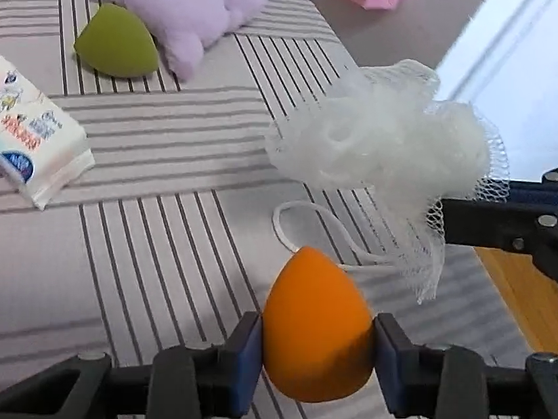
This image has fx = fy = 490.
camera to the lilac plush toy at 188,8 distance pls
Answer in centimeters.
29.0 centimeters
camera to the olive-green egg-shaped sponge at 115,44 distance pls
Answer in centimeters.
25.4 centimeters
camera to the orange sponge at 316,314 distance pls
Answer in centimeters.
14.9 centimeters
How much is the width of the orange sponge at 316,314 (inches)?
1.3 inches
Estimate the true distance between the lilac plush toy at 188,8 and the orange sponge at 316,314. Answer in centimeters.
22.9 centimeters
